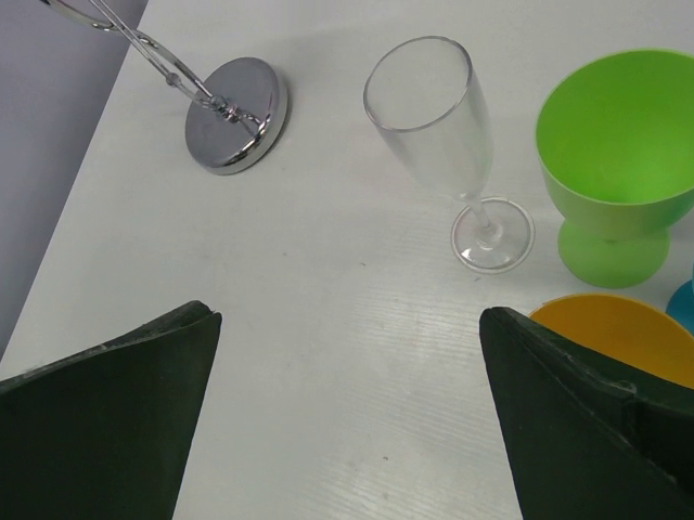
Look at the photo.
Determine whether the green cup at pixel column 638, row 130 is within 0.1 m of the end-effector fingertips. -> Nope.
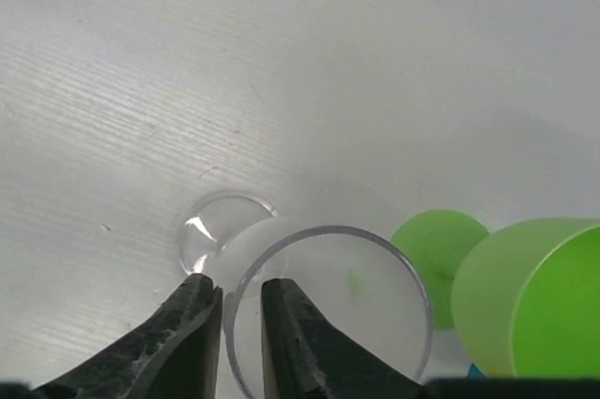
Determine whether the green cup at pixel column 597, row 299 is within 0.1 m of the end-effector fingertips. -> Nope.
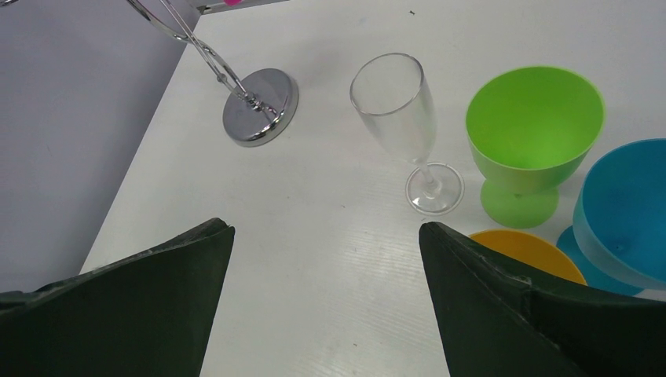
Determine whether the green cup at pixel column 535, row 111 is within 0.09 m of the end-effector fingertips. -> Nope.
